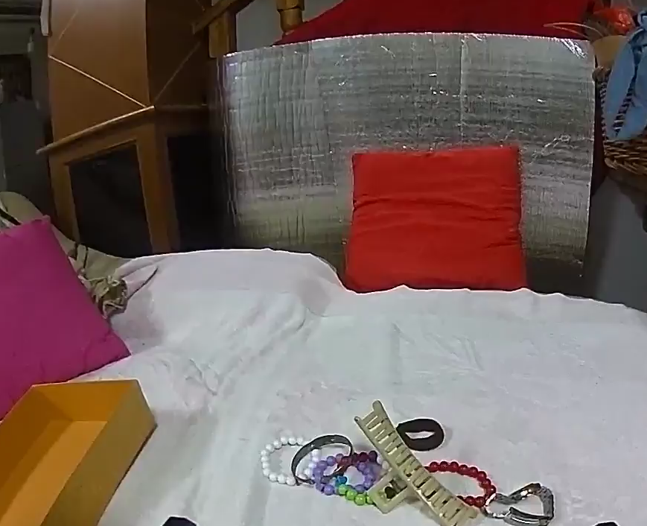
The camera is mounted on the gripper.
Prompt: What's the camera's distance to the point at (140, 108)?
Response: 1076 mm.

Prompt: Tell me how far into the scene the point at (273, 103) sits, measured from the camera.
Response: 1193 mm.

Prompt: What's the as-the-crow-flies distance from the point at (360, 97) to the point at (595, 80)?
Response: 573 mm.

